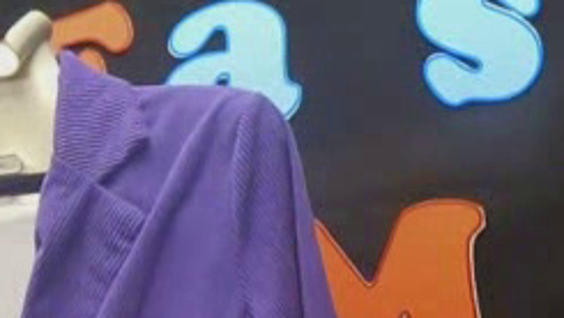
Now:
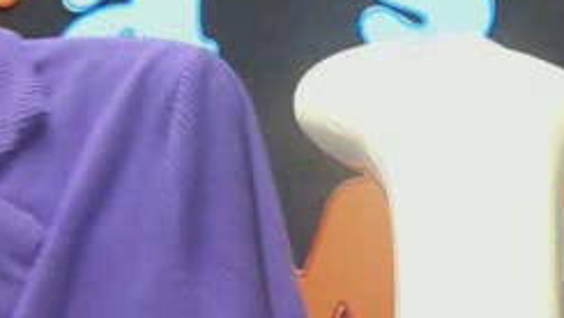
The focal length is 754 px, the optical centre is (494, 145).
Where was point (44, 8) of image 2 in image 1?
[152, 54]
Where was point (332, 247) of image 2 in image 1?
[399, 259]
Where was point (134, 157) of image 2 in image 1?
[208, 168]
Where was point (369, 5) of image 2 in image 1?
[432, 53]
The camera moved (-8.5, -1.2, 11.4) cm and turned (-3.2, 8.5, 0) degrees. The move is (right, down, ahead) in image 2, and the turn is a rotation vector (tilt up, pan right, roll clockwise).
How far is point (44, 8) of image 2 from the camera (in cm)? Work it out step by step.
In image 1: (152, 54)
Lens distortion: too large to triangulate
Estimated depth ≈ 82.6 cm
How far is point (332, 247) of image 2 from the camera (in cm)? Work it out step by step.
In image 1: (399, 259)
Lens distortion: too large to triangulate
Estimated depth ≈ 88.6 cm
